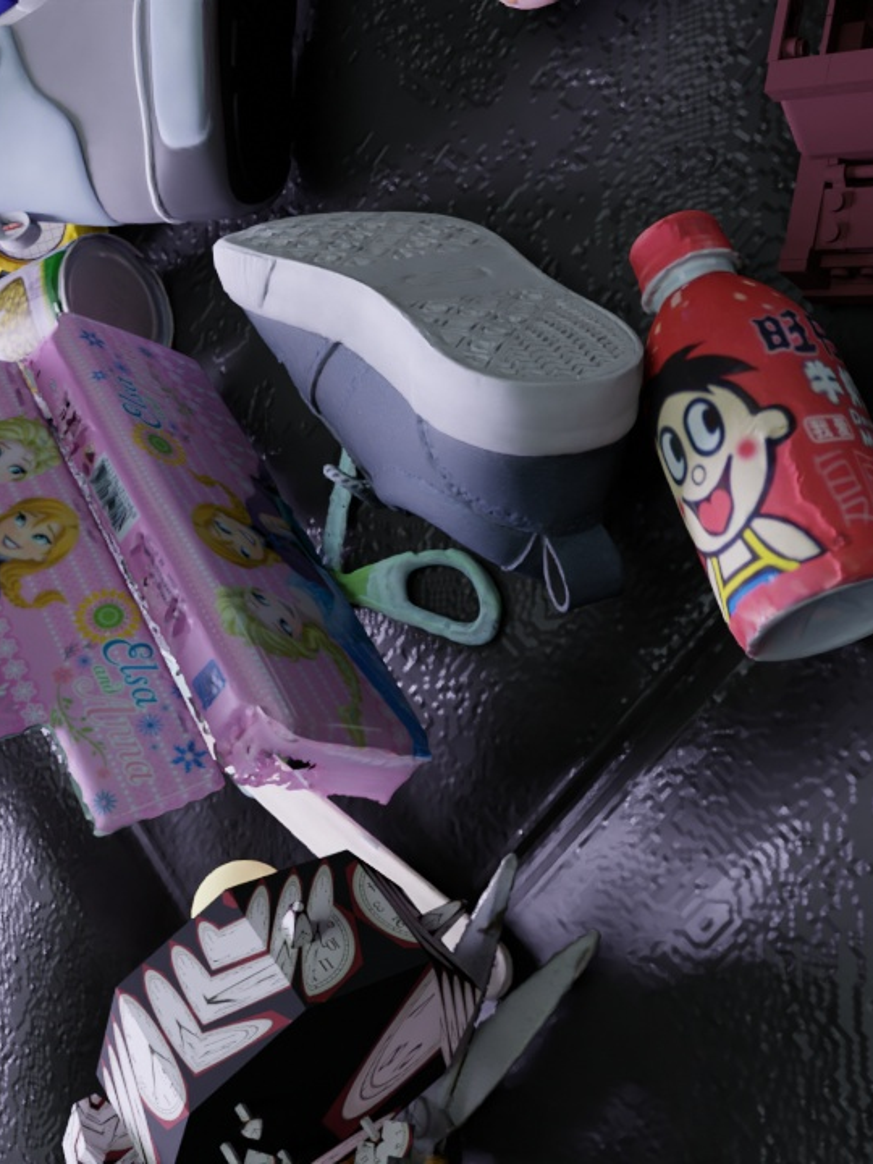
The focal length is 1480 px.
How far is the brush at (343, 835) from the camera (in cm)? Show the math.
Edge pixels: (197, 890), (513, 978)
Actual size parallel to the image plane: about 12.3 cm
Size in pixels = sqrt((513 - 197)^2 + (978 - 890)^2) = 328 px
Distance from the camera = focal length * actual size / size in pixels = 1480 * 12.3 / 328 = 55.5 cm
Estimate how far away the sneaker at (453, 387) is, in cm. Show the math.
Edge pixels: (213, 262), (607, 533)
Actual size parallel to the image plane: about 16.8 cm
Size in pixels = sqrt((607 - 213)^2 + (533 - 262)^2) = 478 px
Distance from the camera = focal length * actual size / size in pixels = 1480 * 16.8 / 478 = 52.0 cm
